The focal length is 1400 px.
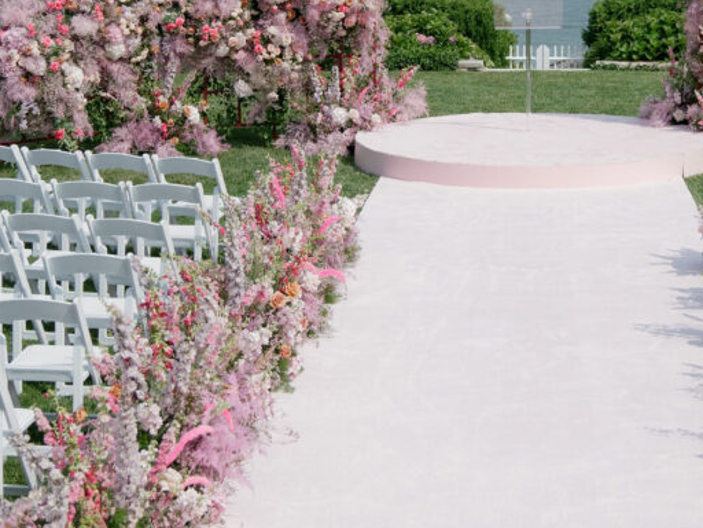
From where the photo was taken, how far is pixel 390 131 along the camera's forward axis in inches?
572

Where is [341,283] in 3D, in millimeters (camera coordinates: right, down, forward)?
(-61, 132, 9422)

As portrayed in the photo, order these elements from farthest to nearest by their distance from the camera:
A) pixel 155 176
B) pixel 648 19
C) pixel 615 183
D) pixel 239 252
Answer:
1. pixel 648 19
2. pixel 615 183
3. pixel 155 176
4. pixel 239 252

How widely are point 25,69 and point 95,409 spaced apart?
7.67m

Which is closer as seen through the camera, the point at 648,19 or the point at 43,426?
the point at 43,426

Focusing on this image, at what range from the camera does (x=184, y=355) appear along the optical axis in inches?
245

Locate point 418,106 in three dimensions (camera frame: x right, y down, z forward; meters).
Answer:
(0.74, -1.73, 15.49)

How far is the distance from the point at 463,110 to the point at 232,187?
4.72m

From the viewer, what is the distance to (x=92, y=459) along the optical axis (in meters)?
5.21

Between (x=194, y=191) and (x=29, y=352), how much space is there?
7.42 ft

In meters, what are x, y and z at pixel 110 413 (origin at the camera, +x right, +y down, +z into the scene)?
(-0.96, 0.60, 5.83)

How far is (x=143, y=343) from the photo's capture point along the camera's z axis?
621 cm

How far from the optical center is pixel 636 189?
12508mm

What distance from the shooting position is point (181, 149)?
47.5ft

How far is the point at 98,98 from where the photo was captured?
552 inches

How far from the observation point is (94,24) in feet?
44.7

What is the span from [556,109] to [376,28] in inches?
125

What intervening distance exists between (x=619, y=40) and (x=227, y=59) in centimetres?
898

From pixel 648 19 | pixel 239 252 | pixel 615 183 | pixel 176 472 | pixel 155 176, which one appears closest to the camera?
pixel 176 472

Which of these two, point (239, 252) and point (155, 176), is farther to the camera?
point (155, 176)

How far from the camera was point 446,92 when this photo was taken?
18.6m

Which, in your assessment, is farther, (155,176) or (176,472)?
(155,176)

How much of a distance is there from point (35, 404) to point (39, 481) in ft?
8.36
